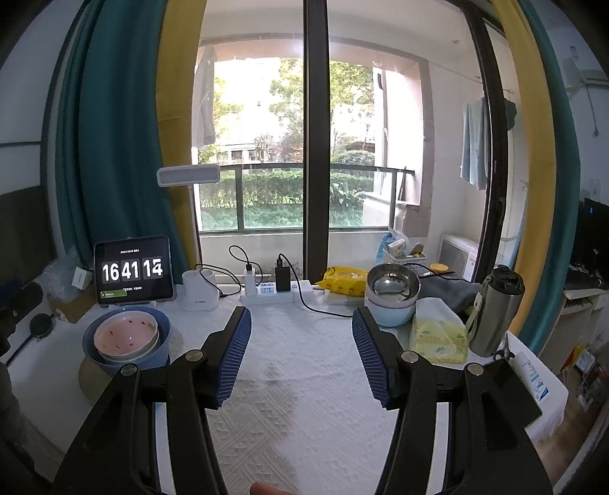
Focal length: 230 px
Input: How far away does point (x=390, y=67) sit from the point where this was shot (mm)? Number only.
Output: 1717
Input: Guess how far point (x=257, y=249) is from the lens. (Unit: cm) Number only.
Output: 212.0
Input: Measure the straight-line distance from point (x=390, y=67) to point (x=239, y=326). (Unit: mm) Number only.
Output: 2641
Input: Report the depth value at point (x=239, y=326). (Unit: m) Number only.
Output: 0.101
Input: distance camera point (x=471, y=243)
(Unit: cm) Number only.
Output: 184.8
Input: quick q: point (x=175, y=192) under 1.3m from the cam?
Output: Yes
